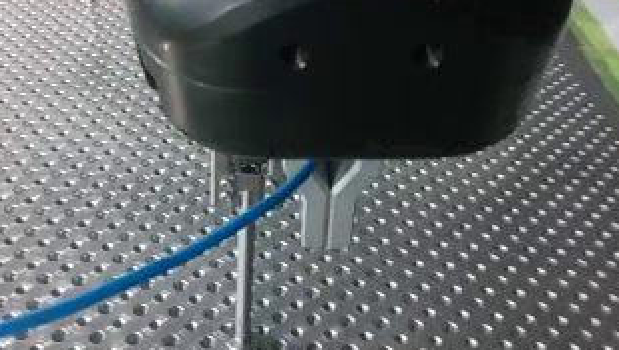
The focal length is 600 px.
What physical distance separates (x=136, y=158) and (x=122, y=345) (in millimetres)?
172

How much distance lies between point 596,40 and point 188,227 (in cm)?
54.1

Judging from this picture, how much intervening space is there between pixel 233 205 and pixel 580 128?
1.069 feet

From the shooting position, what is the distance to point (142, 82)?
540 millimetres

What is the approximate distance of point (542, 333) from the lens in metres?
0.36

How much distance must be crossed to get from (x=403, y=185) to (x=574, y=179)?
14.0 cm

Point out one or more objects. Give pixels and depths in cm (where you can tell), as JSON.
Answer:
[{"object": "thin post", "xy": [245, 277], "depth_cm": 29.3}, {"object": "blue cable", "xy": [100, 293]}]

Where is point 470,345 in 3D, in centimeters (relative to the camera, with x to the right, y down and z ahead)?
(9.3, 9.8, 34.9)

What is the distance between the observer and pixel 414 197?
0.45m

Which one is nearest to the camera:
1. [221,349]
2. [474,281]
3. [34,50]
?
[221,349]

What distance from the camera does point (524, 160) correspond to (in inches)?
19.77

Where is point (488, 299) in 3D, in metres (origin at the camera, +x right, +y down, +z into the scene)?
(0.110, 0.077, 0.376)

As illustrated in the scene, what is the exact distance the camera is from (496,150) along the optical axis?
51.0cm

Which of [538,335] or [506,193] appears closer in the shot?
[538,335]

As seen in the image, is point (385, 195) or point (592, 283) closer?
point (592, 283)

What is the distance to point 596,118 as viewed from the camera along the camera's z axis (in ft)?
1.87

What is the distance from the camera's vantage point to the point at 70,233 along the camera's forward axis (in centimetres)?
38.3

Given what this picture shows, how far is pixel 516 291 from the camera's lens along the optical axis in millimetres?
386
